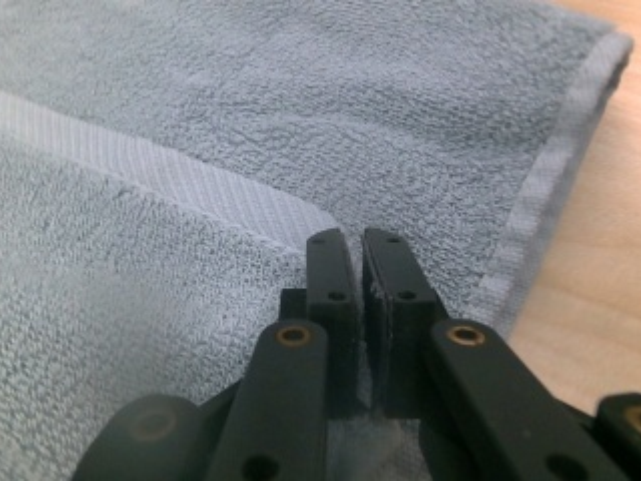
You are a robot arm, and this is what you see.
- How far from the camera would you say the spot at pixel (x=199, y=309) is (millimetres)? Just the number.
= 100
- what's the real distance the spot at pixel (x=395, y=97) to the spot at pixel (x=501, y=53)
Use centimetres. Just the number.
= 3.2
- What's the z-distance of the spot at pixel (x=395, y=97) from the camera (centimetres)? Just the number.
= 12.9
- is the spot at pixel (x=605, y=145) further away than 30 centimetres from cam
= No.
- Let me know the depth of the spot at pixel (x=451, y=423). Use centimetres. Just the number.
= 6.4
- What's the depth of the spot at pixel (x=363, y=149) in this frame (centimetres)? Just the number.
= 12.2
